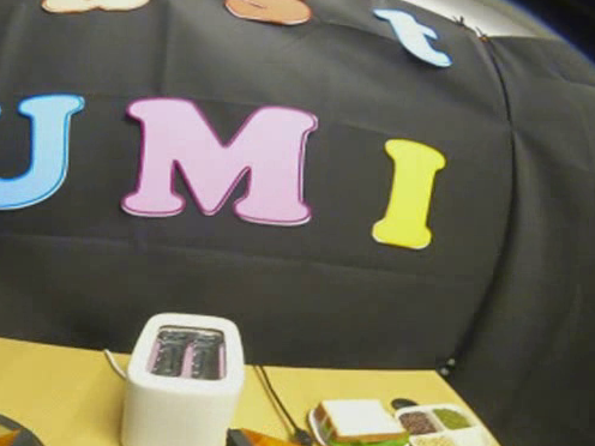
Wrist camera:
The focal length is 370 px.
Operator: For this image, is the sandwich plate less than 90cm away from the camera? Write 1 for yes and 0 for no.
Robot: 1
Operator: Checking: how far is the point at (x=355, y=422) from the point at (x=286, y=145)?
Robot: ~55.5cm
